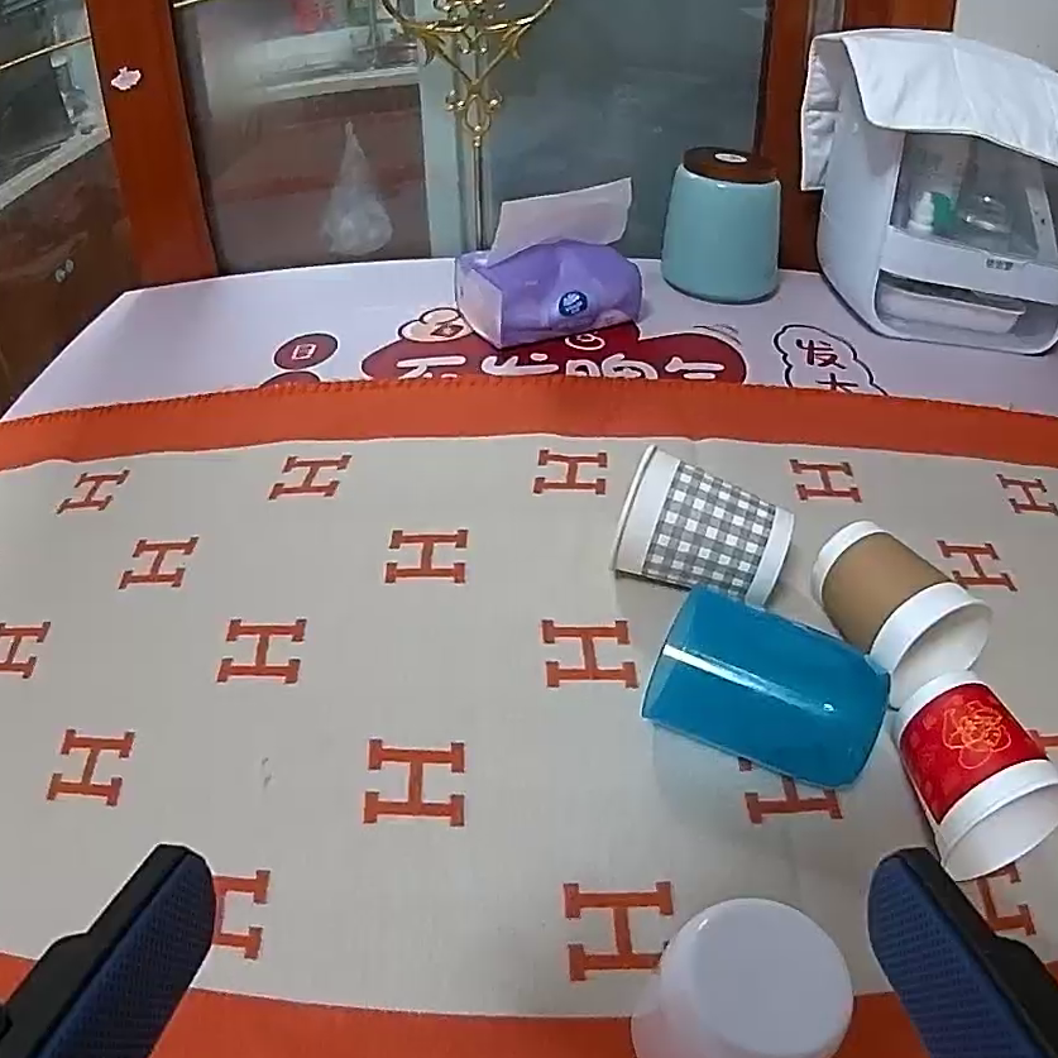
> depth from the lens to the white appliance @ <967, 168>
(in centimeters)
52.1 centimeters
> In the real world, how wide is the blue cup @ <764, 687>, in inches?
2.5 inches
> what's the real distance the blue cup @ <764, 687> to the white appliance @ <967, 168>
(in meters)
0.561 meters
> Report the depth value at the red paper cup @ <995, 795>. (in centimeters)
26.9 centimeters
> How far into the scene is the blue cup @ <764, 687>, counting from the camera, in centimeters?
32.1 centimeters
